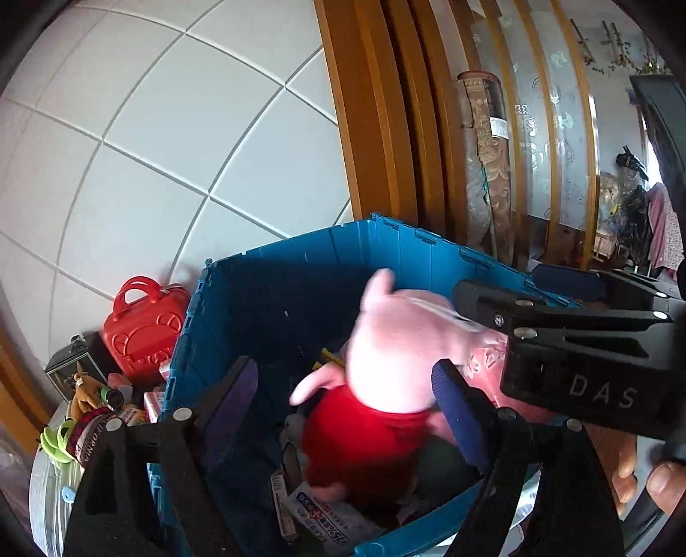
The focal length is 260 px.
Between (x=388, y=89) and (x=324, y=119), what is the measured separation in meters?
0.22

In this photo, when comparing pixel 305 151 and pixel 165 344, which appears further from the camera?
pixel 305 151

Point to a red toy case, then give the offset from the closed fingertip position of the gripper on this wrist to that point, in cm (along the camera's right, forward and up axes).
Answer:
(146, 330), offset (-48.6, 38.8, -6.6)

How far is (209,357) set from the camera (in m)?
0.29

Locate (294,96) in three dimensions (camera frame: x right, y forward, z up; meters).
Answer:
(-0.145, 0.636, 0.591)

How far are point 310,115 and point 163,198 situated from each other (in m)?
0.50

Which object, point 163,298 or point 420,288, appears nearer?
point 420,288

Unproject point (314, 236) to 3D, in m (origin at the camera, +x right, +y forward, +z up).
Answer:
(-0.060, 0.560, 0.115)

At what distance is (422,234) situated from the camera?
0.41 m

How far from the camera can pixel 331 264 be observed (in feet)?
1.94

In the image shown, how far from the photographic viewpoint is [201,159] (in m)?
0.59

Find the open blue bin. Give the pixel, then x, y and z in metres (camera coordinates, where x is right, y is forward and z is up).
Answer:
[300,266], at (-0.090, 0.569, 0.052)

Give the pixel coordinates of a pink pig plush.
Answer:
[395, 343]

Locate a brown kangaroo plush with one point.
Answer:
[86, 390]

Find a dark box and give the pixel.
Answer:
[69, 364]

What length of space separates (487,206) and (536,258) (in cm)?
62.9

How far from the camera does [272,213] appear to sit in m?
0.75

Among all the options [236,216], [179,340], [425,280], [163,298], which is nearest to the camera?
[179,340]

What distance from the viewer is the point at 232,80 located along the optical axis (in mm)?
531

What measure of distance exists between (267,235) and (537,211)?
1273 mm

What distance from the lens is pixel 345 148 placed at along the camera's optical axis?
27.68 inches

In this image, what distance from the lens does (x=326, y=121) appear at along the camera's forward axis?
2.341ft
